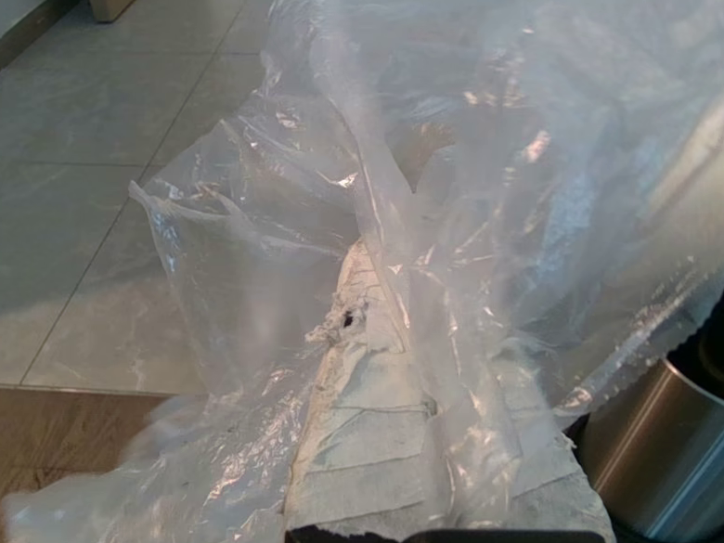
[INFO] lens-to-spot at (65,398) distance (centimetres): 88.7
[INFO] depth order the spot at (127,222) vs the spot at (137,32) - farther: spot at (137,32)
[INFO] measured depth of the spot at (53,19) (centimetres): 197.1
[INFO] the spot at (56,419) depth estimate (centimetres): 86.0
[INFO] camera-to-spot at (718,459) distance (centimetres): 60.1
